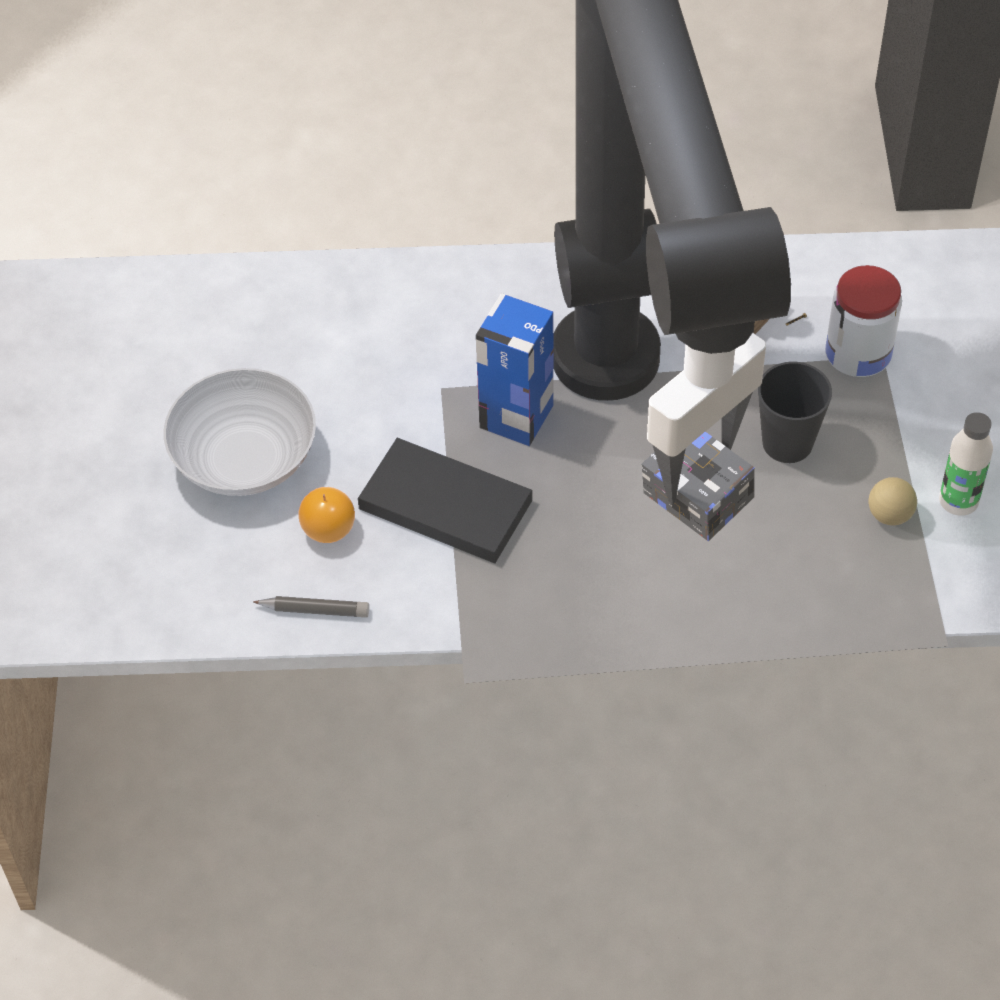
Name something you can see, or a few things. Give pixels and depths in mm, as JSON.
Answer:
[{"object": "cup", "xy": [792, 409], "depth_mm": 2784}]

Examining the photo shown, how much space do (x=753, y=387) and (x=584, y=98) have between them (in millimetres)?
413

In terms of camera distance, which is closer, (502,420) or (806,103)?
(502,420)

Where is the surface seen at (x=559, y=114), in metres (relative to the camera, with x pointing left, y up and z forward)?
(-0.103, 0.669, 3.978)

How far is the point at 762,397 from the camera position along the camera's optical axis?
2733mm

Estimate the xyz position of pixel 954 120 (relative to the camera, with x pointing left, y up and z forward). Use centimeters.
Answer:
(-72.5, 60.5, 365.7)

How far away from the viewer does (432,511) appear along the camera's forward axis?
2.711 metres

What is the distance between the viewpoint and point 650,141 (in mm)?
2157

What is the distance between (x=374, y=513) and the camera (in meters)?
2.733

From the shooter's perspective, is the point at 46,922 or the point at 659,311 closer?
the point at 659,311

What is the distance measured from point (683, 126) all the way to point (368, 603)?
2.493 ft

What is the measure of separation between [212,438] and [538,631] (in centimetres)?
48.4

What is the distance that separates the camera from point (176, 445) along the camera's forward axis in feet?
9.054

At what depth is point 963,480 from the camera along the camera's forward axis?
2.666 metres

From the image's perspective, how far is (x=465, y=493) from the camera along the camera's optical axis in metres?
2.725

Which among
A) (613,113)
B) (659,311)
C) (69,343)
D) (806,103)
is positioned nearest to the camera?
(659,311)

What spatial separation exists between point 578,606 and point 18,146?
5.753 feet

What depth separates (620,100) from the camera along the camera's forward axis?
8.071ft
